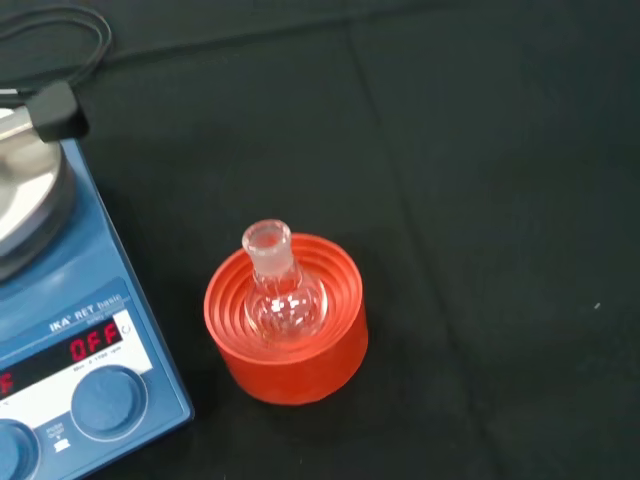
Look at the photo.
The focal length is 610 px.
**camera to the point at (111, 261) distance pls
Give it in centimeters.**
About 37.5 centimeters from the camera.

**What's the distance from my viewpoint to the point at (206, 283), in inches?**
It's roughly 16.9 inches from the lens.

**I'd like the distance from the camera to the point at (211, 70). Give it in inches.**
It's roughly 22.7 inches from the lens.

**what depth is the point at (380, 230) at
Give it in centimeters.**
The camera is 44.3 centimeters from the point at (380, 230).

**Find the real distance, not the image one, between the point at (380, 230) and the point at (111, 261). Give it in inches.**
Just about 7.3 inches.

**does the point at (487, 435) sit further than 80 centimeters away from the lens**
No

